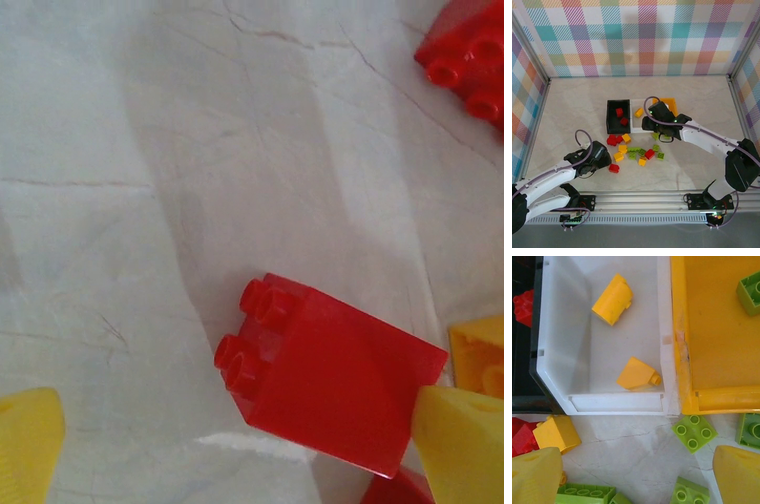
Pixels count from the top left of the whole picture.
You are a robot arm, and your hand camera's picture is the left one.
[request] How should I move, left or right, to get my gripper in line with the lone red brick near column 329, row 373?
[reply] Right.
